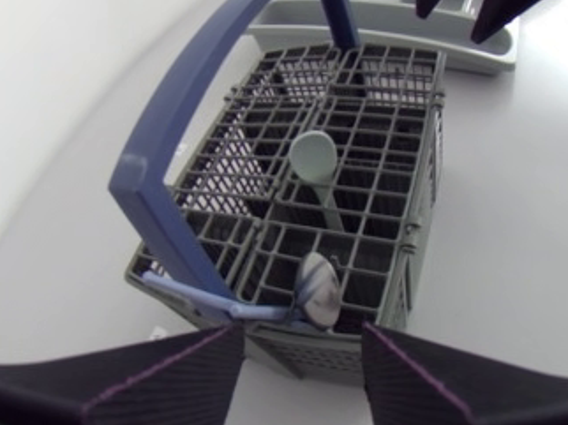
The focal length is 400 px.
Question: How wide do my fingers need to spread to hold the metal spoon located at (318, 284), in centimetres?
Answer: approximately 1.9 cm

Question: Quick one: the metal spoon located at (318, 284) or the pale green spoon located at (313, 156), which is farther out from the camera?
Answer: the pale green spoon

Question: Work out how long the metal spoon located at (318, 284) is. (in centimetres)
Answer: approximately 3.0 cm

